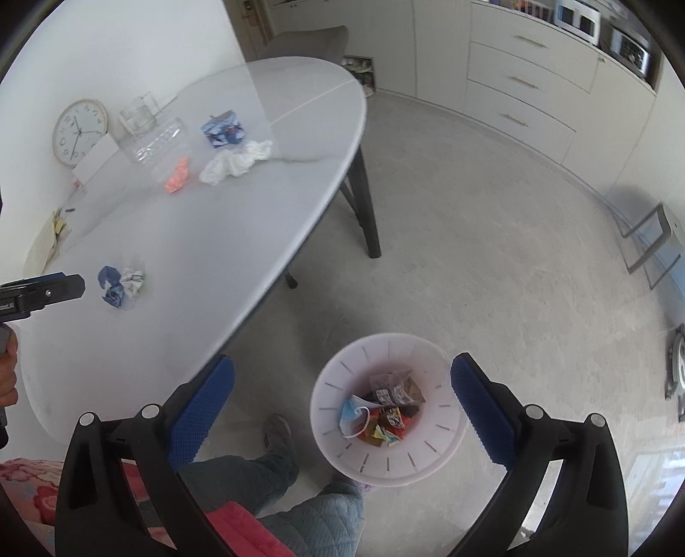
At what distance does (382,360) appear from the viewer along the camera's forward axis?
0.506 m

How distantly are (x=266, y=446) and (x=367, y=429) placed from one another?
1.637 ft

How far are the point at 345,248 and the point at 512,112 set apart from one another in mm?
1443

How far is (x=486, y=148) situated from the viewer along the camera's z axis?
133.6 cm

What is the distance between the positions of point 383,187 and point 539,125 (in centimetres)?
116.4

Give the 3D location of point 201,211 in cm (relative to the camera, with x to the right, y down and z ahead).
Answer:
(-18.1, -9.1, 29.8)

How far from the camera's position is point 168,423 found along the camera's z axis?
0.192ft

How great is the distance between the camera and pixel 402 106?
1643 mm

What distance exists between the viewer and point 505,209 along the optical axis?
1.114m

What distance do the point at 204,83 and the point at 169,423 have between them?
3.506 feet

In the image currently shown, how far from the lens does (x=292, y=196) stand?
279mm

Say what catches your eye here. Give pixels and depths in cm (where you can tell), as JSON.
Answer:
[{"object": "face mask", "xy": [355, 416], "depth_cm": 46.0}, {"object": "white bin", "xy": [387, 411], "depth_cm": 51.1}, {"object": "clear plastic bottle", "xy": [158, 144]}, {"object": "metal stool", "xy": [667, 227]}, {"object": "blue wrapper", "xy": [112, 286]}]

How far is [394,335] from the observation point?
420 millimetres

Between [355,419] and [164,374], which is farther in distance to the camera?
[355,419]

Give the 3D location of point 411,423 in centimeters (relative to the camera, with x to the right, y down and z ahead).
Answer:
(15.2, 30.7, 50.7)

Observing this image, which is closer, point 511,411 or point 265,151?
point 511,411

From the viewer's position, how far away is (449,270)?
101.7cm

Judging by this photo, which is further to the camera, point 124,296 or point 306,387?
point 306,387
